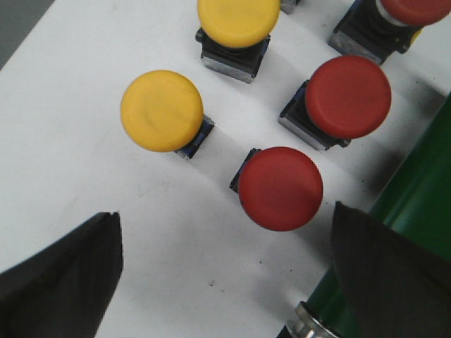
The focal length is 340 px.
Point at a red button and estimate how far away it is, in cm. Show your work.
Pixel: (280, 188)
Endpoints: (243, 165), (317, 211)
Size in pixels = sqrt((317 - 243)^2 + (211 - 165)^2) = 87 px
Physical size: about 3.9 cm
Depth = focal length * physical size / size in pixels = 340 * 3.9 / 87 = 15.2 cm
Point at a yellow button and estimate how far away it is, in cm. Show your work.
Pixel: (161, 110)
Endpoints: (120, 111), (203, 111)
Size in pixels = 203 - 120 = 83 px
Physical size: about 3.8 cm
Depth = focal length * physical size / size in pixels = 340 * 3.8 / 83 = 15.6 cm
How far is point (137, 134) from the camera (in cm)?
15.7
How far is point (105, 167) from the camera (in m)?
0.23
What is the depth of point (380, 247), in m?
0.09
